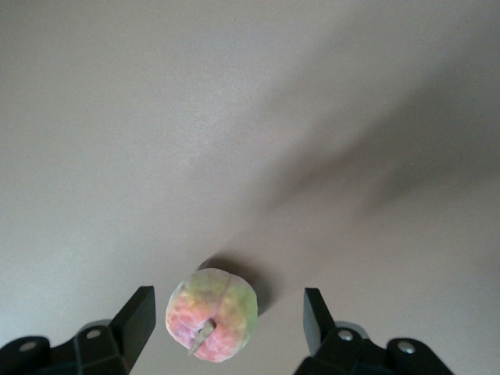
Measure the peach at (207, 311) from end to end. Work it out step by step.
Real size ≈ 7.1 cm
Edges: (171, 293), (252, 334)
Size in the image = √((252 - 171)² + (334 - 293)²) = 91 px
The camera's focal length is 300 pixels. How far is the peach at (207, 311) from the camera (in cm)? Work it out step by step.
Distance from the camera = focal length × real size / size in the image = 300 × 7.1 / 91 = 23.4 cm
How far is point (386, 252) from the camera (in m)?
0.259
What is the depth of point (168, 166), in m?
0.268
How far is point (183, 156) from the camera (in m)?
0.263
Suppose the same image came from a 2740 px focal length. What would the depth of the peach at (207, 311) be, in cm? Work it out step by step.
Distance from the camera = focal length × real size / size in the image = 2740 × 7.1 / 91 = 213.8 cm
